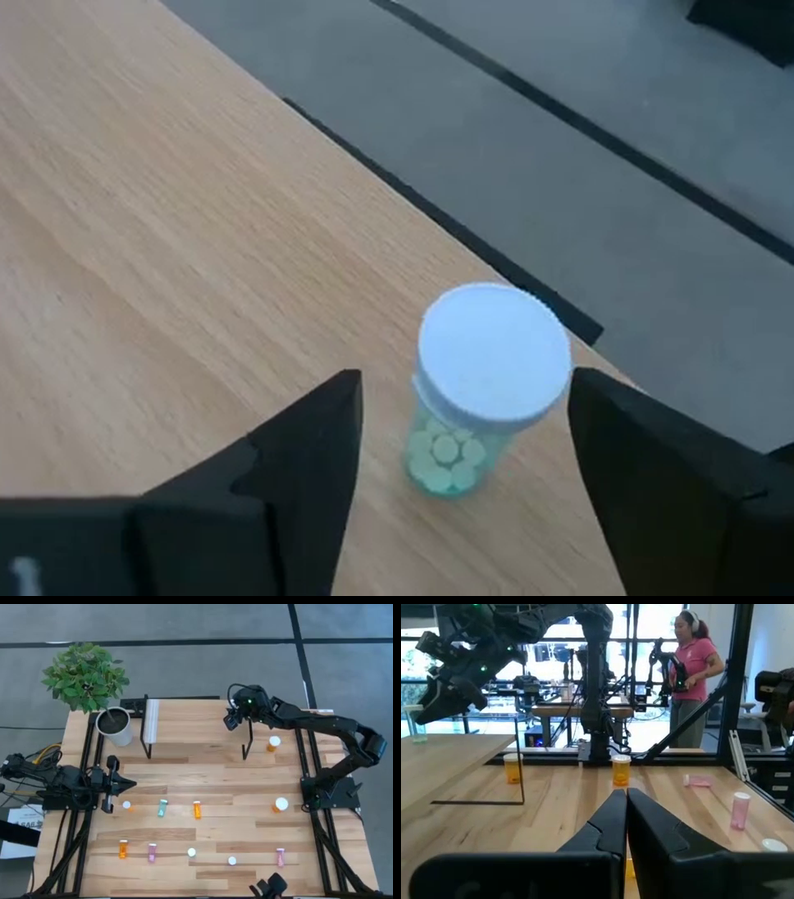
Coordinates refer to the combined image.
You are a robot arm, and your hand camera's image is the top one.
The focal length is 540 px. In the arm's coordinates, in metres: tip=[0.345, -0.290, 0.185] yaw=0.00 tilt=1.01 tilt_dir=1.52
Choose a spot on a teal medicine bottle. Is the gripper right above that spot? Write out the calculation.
Teal medicine bottle: at (487, 390)
Spot straight below the gripper: (470, 391)
Error right in the image ≈ -0.001 m
Error up in the image ≈ -0.009 m
Image right, in the arm's axes = (cos(yaw), sin(yaw)) = (cos(0.00), sin(0.00)) = (1.000, 0.000)
Image up, in the arm's axes = (-sin(yaw), cos(yaw)) = (0.000, 1.000)
Move = error right * image right + error up * image up = -0.001 * (1.000, 0.000) + (-0.009) * (0.000, 1.000) = (-0.001, -0.009) m
Goal = tip + move = (0.345, -0.290) + (-0.001, -0.009) = (0.344, -0.299) m
Length of the move = sqrt((-0.001)^2 + (-0.009)^2) = 0.009 m
Lined up (within 0.02 m)? 0.009 < 0.02, so yes
